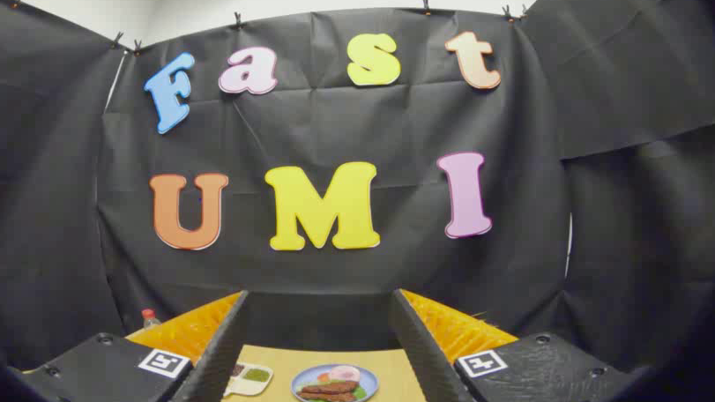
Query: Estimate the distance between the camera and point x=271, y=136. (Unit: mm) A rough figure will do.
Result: ~889 mm
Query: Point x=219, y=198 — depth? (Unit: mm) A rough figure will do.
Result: ~867 mm
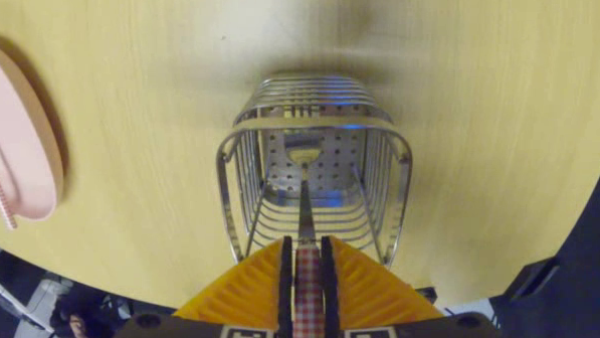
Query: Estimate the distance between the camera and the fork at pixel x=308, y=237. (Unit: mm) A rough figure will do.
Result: ~146 mm
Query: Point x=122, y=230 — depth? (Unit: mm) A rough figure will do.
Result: ~296 mm
